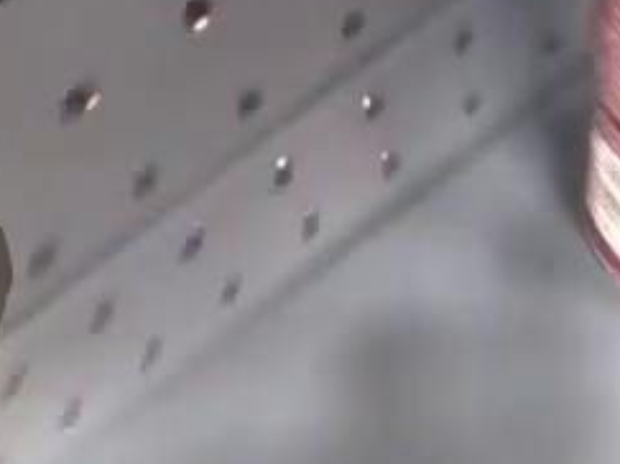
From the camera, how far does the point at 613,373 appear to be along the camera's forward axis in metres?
0.187

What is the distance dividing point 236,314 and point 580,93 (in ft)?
0.347

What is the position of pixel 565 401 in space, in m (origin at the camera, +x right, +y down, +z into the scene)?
(0.057, 0.038, 0.186)

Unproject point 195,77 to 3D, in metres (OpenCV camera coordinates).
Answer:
(-0.021, -0.027, 0.151)

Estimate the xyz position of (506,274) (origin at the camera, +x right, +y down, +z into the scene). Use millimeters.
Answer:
(47, 10, 202)

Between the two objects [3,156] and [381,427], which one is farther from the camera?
[381,427]

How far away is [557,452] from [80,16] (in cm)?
13.1

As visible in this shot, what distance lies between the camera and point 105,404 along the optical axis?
0.652 feet

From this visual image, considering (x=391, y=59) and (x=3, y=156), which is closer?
(x=3, y=156)

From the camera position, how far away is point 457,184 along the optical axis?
21.5 centimetres

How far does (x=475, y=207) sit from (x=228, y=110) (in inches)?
3.07

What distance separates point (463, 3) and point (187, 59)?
64mm

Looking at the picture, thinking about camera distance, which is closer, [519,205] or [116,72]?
[116,72]

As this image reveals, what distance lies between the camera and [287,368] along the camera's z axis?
200mm

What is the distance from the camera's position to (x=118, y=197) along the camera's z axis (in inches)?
6.27

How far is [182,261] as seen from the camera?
18.2cm

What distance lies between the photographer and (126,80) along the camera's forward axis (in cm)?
14.3

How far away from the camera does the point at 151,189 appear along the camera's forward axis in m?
0.163

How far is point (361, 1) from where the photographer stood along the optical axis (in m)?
0.162

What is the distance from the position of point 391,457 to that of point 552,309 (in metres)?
0.051
